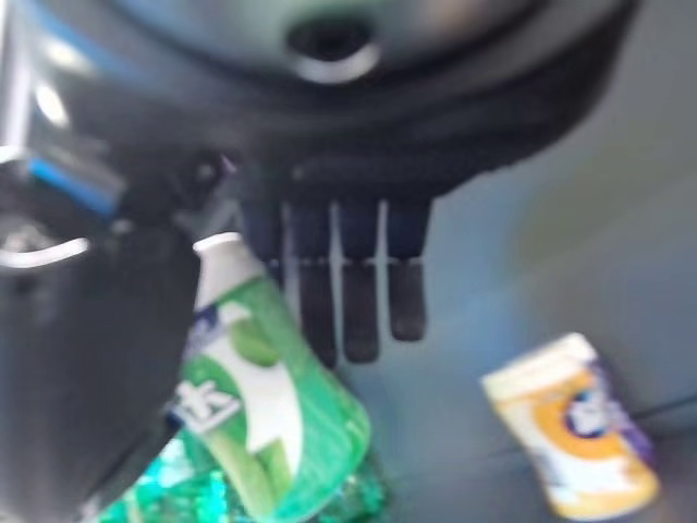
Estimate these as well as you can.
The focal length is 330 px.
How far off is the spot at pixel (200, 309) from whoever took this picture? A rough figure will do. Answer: Approx. 0.09 meters.
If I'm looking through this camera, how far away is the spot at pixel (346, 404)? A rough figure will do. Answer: Approx. 0.10 meters.
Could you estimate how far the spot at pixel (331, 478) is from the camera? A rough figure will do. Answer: Approx. 0.10 meters.
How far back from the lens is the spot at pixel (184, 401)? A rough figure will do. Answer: Approx. 0.09 meters.
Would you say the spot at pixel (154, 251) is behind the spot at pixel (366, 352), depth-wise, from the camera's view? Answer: No.
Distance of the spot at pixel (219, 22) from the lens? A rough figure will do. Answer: Approx. 0.04 meters.
